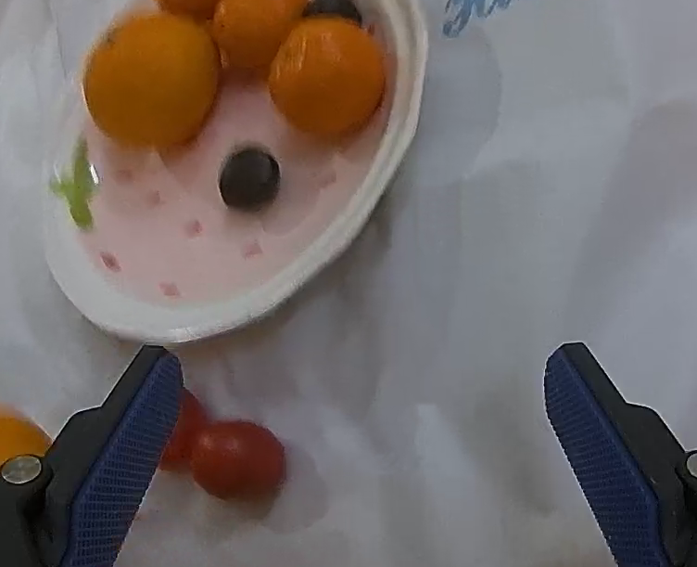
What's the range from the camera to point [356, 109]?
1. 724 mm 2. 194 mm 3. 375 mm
2
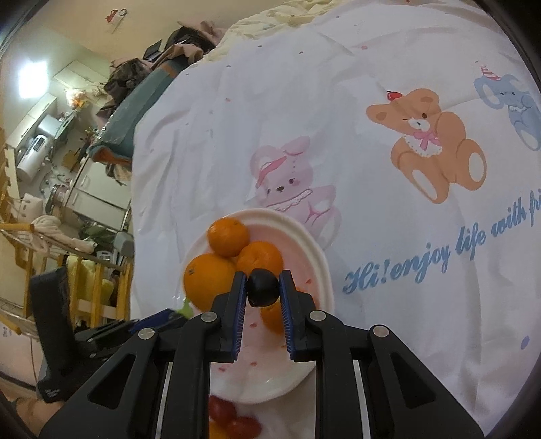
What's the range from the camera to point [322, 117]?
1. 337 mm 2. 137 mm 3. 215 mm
3
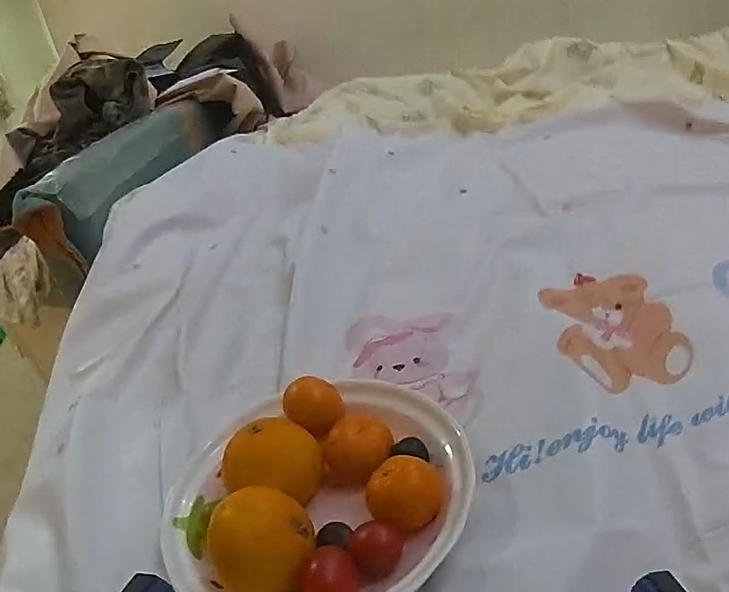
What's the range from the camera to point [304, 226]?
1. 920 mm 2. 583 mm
2
